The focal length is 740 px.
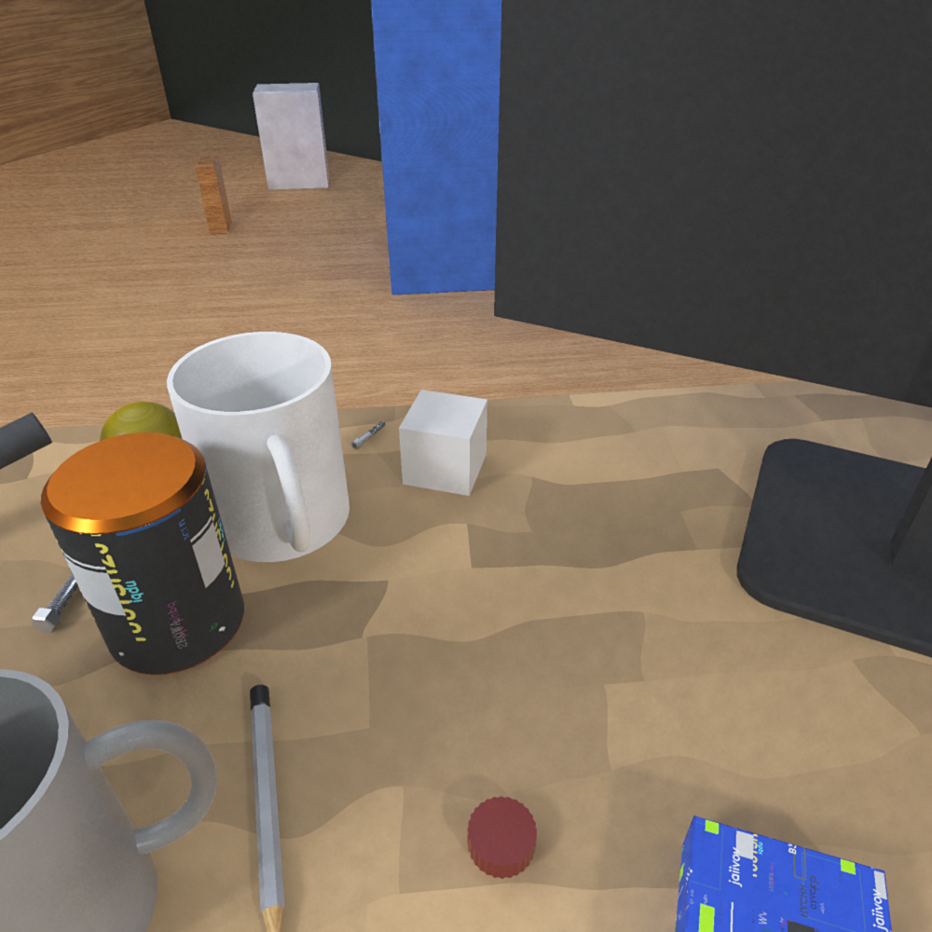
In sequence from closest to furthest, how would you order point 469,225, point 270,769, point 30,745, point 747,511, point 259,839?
point 30,745
point 259,839
point 270,769
point 747,511
point 469,225

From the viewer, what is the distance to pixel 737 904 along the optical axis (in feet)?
0.92

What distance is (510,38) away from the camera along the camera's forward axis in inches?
15.31

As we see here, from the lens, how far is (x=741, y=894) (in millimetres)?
284

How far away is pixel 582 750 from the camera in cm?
36.0

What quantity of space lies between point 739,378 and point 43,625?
1746 mm

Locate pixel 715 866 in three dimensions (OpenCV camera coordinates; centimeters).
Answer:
(9.8, 15.7, 29.2)

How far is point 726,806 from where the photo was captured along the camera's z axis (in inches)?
13.33

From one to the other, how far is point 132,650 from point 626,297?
33.5 centimetres

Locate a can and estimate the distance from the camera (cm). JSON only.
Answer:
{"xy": [147, 550], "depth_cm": 33.9}

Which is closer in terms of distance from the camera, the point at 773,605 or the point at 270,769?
the point at 270,769

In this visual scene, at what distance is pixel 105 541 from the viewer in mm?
330

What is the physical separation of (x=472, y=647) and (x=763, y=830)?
0.16 metres

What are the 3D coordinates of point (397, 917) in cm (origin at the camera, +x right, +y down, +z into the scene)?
(-2.8, 18.4, 30.3)

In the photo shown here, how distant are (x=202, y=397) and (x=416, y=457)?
14.0 centimetres

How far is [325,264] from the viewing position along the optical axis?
241.7 centimetres

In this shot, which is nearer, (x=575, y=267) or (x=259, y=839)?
(x=259, y=839)

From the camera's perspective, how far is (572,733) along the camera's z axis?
14.48 inches
